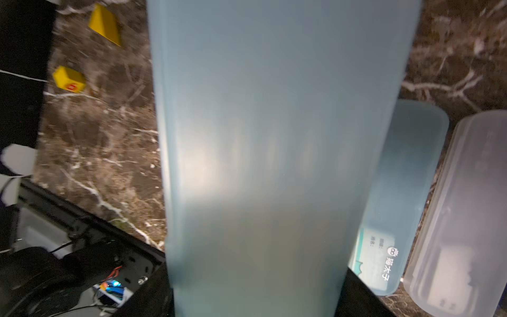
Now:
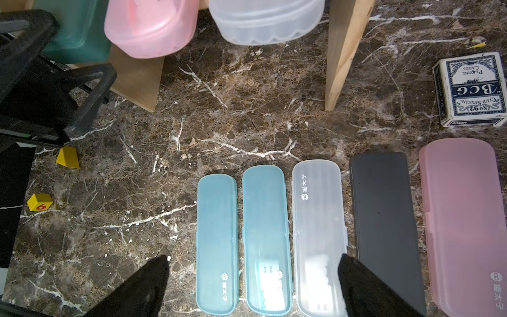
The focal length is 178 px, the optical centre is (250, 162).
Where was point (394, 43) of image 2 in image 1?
out of view
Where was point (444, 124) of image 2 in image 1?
out of view
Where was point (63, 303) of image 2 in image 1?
[101, 202]
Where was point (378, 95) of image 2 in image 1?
out of view
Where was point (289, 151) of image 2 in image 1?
[462, 91]
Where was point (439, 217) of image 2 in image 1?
out of view
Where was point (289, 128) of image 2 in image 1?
[476, 53]
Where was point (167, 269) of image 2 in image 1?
on the gripper
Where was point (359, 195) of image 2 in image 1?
out of view
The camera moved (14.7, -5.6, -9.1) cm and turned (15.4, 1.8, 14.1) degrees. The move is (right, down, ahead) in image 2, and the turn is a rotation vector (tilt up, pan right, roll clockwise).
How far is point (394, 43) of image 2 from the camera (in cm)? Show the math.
Same point in image 1: out of view, so can't triangulate
Estimated depth ≈ 30.5 cm
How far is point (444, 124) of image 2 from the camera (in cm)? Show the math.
Same point in image 1: out of view, so can't triangulate
Estimated depth ≈ 26.4 cm
